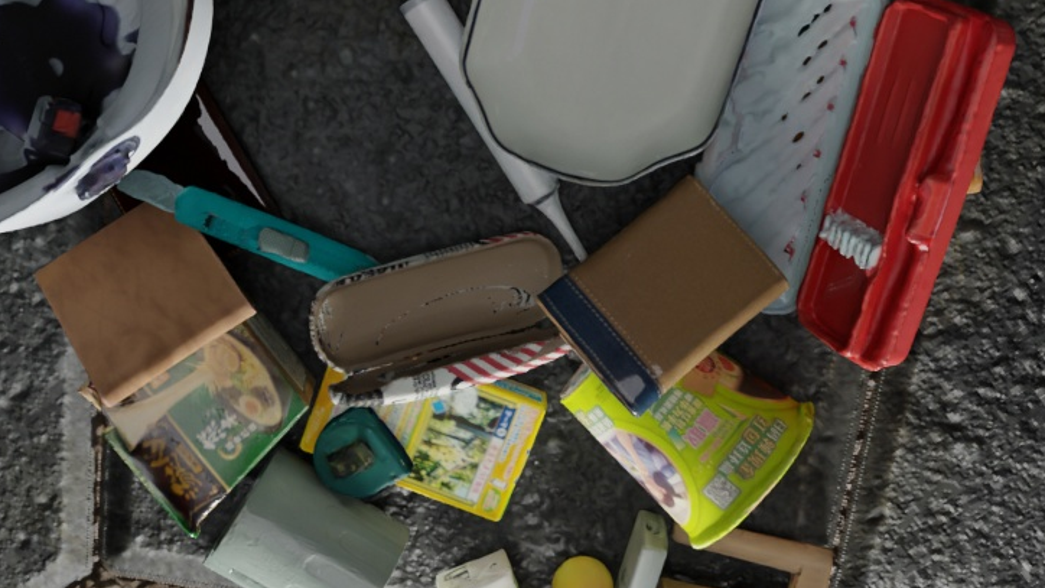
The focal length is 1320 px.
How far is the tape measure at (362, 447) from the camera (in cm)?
83.2
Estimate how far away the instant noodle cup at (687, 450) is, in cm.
79.7
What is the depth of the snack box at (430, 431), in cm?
85.2
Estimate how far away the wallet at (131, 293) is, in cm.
78.5
